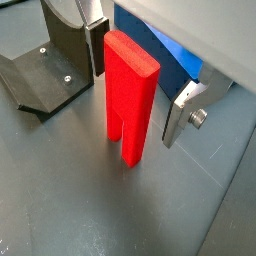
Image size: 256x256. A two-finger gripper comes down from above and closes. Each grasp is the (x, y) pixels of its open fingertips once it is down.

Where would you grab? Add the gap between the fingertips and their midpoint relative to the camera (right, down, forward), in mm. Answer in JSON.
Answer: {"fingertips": [[83, 96], [164, 81]], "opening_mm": 77, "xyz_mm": [1, -27, 143]}

